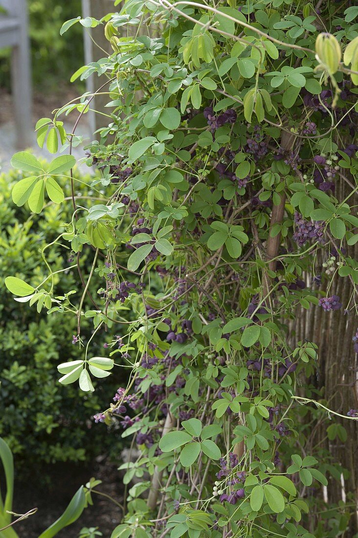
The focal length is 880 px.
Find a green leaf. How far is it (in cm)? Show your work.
Pixel: (174, 440)
Edge pixels: (159, 445), (191, 435)
Size in pixels = √((191 - 159)² + (445 - 435)²) = 34 px
Actual size ≈ 4.3 cm
Distance from the camera = focal length · actual size / size in pixels = 880 · 4.3 / 34 = 111.3 cm
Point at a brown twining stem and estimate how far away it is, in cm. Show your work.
Pixel: (271, 246)
Edge pixels: (239, 459), (290, 133)
Size in pixels = √((290 - 239)² + (459 - 133)²) = 330 px
Actual size ≈ 44.1 cm
Distance from the camera = focal length · actual size / size in pixels = 880 · 44.1 / 330 = 117.6 cm
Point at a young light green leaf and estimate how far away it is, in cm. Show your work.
Pixel: (37, 197)
Edge pixels: (33, 212), (41, 179)
Size in pixels = √((41 - 33)² + (212 - 179)²) = 34 px
Actual size ≈ 4.2 cm
Distance from the camera = focal length · actual size / size in pixels = 880 · 4.2 / 34 = 108.7 cm
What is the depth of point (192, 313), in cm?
123.9
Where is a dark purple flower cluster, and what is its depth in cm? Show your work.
Pixel: (232, 480)
Edge pixels: (229, 452), (234, 504)
Size in pixels = √((234 - 229)² + (504 - 452)²) = 52 px
Actual size ≈ 6.7 cm
Distance from the camera = focal length · actual size / size in pixels = 880 · 6.7 / 52 = 113.4 cm
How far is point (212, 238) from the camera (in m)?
1.142
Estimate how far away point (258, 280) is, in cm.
121.8
